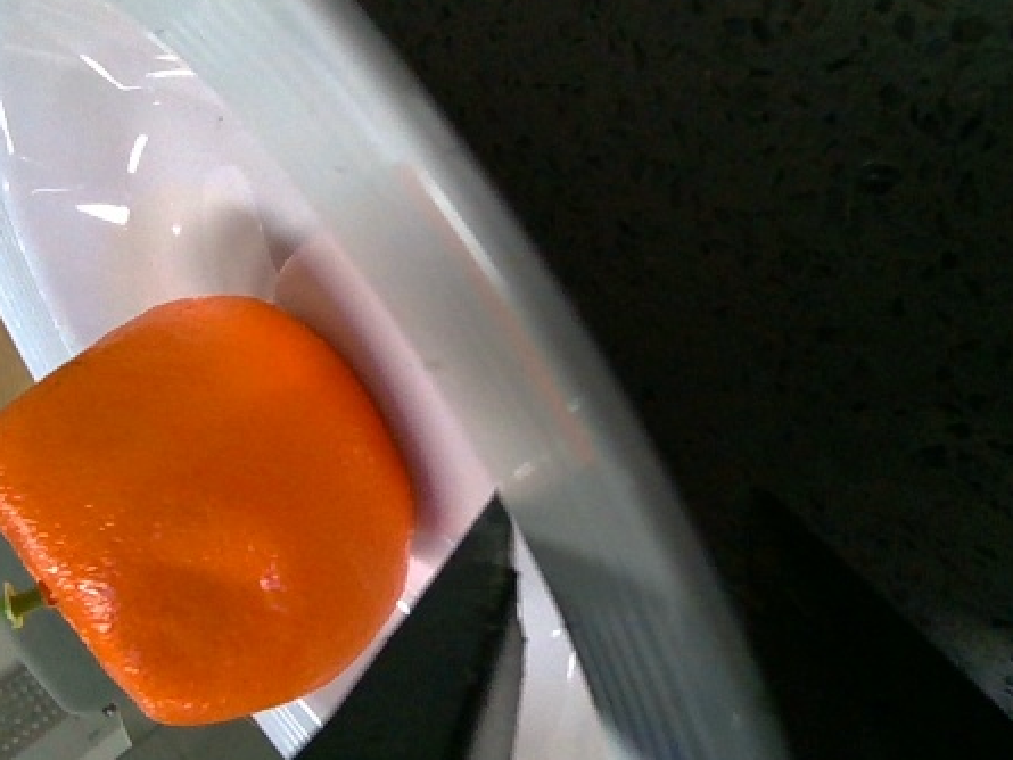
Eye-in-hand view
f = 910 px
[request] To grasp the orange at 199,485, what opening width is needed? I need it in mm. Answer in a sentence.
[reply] From the image, the width of the orange at 199,485 is estimated at 54 mm.
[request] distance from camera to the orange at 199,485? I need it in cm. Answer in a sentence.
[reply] From the lens, the orange at 199,485 is about 13.0 cm away.
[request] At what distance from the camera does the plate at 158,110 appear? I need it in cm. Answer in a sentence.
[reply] The plate at 158,110 lies at roughly 15.0 cm from the camera.
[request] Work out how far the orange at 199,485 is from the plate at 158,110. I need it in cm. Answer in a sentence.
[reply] The segment joining the orange at 199,485 and the plate at 158,110 has a length of 6.3 cm.
